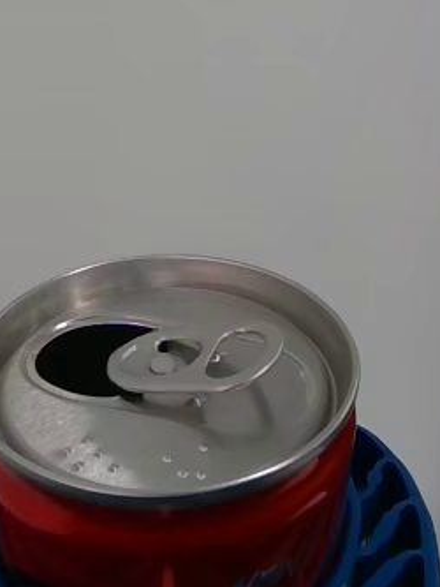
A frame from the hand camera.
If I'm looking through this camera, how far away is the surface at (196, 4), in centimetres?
It's 27.2 centimetres away.
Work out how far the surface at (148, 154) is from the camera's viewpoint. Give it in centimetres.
Looks like 27.4 centimetres.
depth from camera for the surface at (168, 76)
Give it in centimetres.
Maybe 27.0 centimetres.
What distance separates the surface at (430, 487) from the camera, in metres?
Roughly 0.578 metres.
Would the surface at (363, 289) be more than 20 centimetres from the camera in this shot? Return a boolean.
true
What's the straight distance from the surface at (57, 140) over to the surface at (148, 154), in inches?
My estimate is 1.7 inches.
